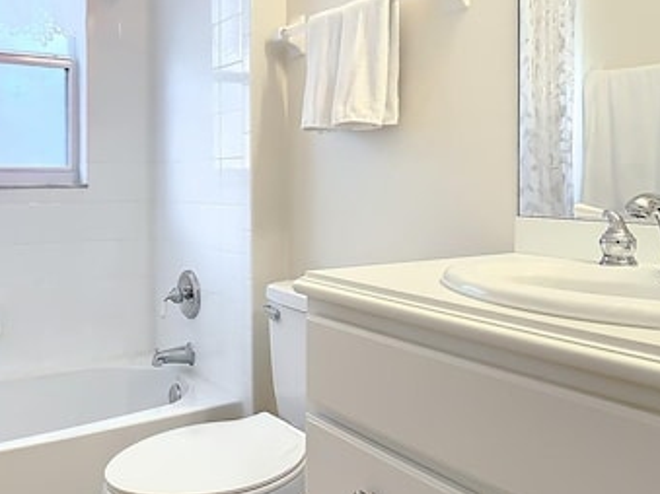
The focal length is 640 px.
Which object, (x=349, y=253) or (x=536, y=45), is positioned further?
(x=349, y=253)

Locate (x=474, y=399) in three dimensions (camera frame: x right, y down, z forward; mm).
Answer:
(154, 166, 768)

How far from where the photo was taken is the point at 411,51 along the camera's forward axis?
1488 millimetres

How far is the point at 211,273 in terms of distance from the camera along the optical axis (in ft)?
6.90

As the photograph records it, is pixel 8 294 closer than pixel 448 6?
No

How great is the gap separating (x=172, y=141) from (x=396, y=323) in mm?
1672

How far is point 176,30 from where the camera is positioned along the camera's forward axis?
2.23 m

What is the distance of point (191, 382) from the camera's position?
2.12 meters

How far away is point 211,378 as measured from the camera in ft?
6.82

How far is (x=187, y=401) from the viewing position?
1.95 meters

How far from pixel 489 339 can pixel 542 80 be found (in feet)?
2.32

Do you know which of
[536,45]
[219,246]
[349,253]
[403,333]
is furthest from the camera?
[219,246]

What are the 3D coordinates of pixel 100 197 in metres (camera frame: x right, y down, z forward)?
(-0.88, -0.19, 2.34)

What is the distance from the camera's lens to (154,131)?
2426 millimetres

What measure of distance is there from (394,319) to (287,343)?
2.65ft

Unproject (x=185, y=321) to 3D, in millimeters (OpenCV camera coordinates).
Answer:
(-514, 261, 2244)

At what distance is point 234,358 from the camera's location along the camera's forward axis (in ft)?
6.49

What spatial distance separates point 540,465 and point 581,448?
53 millimetres

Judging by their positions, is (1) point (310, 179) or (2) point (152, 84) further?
(2) point (152, 84)

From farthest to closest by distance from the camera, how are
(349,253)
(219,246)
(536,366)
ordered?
1. (219,246)
2. (349,253)
3. (536,366)

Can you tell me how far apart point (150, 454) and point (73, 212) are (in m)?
1.17

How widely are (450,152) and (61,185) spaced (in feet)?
4.95

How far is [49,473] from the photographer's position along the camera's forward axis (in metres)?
1.62
